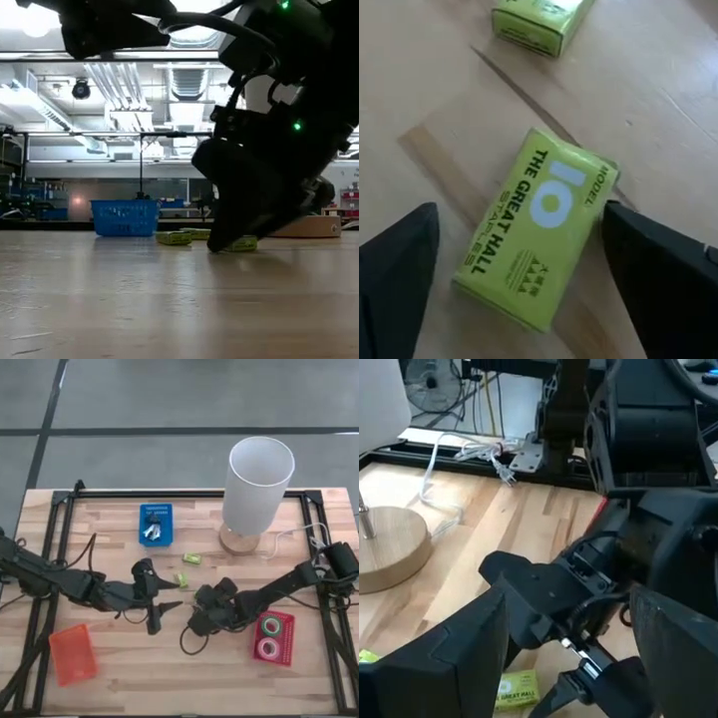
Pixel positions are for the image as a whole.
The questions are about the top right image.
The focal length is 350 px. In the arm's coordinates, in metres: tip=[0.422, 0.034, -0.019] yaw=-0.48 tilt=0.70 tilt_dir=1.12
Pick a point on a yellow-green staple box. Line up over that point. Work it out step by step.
Yellow-green staple box: pixel (538, 229)
Where the gripper would land: (529, 222)
Gap right in the picture: about 0.001 m
Gap up in the picture: about -0.005 m
Picture right, in the arm's axes = (cos(yaw), sin(yaw)) = (cos(-0.48), sin(-0.48)) = (0.887, -0.462)
Picture up, in the arm's axes = (-sin(yaw), cos(yaw)) = (0.462, 0.887)
Move = gap right * picture right + gap up * picture up = 0.001 * (0.887, -0.462) + (-0.005) * (0.462, 0.887) = (-0.001, -0.005) m
New position = tip + move = (0.422, 0.034) + (-0.001, -0.005) = (0.421, 0.029) m
Distance to move = sqrt((-0.001)^2 + (-0.005)^2) = 0.005 m
Lined up already (within 0.02 m)? 0.005 < 0.02, so yes
